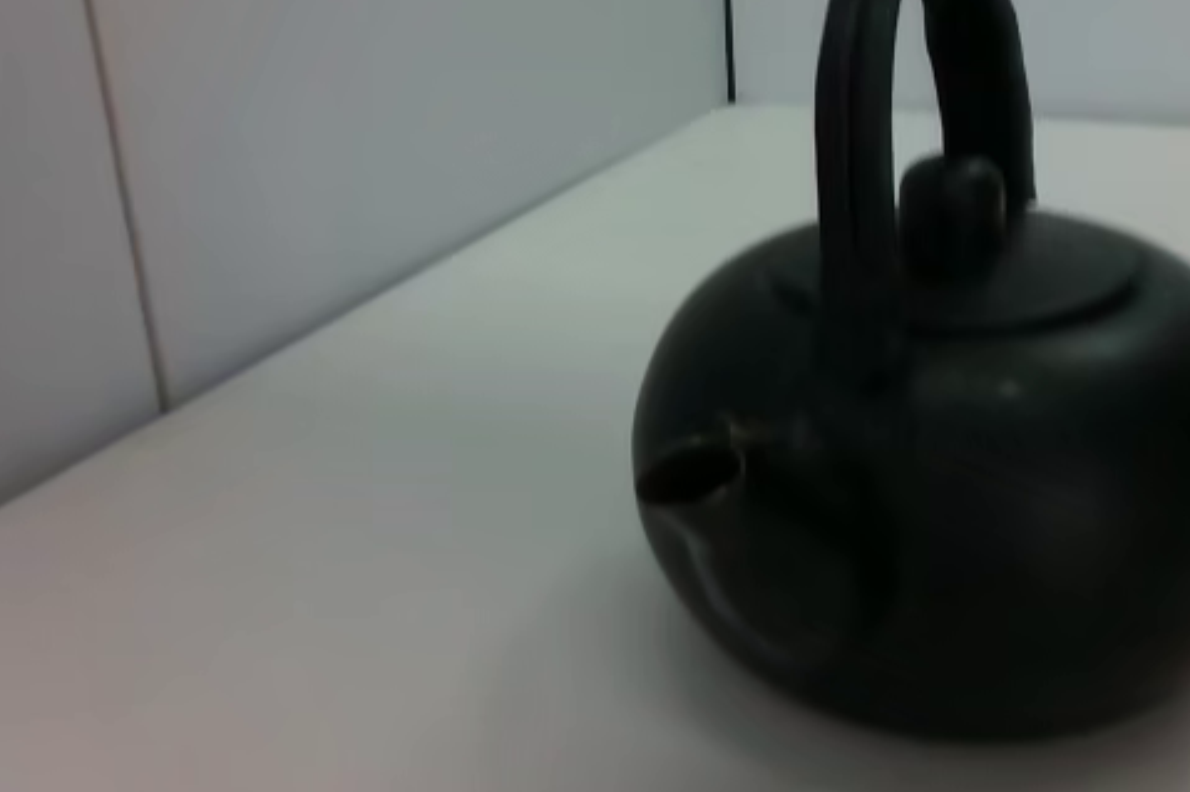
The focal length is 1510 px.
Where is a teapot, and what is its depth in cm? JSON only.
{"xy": [1009, 512], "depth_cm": 26.5}
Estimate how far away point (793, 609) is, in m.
0.260
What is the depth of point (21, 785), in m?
0.313
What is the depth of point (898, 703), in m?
0.283
